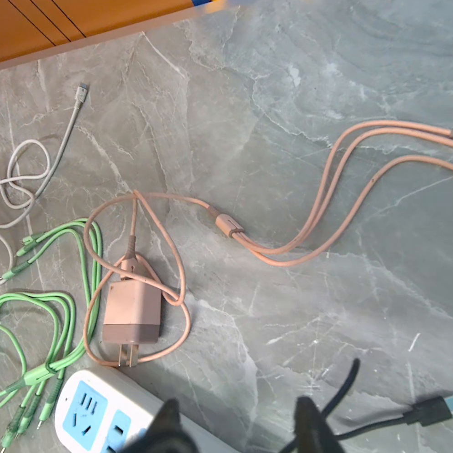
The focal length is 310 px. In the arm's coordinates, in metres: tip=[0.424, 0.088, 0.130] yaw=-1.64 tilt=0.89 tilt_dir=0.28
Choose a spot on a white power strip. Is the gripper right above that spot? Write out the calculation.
White power strip: at (107, 410)
Going straight down, the gripper lands at: (311, 387)
Error right in the image ≈ -0.141 m
Error up in the image ≈ -0.017 m
Image right, in the arm's axes = (cos(yaw), sin(yaw)) = (cos(-1.64), sin(-1.64)) = (-0.069, -0.998)
Image up, in the arm's axes = (-sin(yaw), cos(yaw)) = (0.998, -0.069)
Move = error right × image right + error up × image up = -0.141 × (-0.069, -0.998) + (-0.017) × (0.998, -0.069) = (-0.007, 0.142) m
Goal = tip + move = (0.424, 0.088) + (-0.007, 0.142) = (0.417, 0.230) m
Distance to move = √((-0.007)² + 0.142²) = 0.142 m
Lined up (within 0.02 m)? 0.142 ≥ 0.02, so no
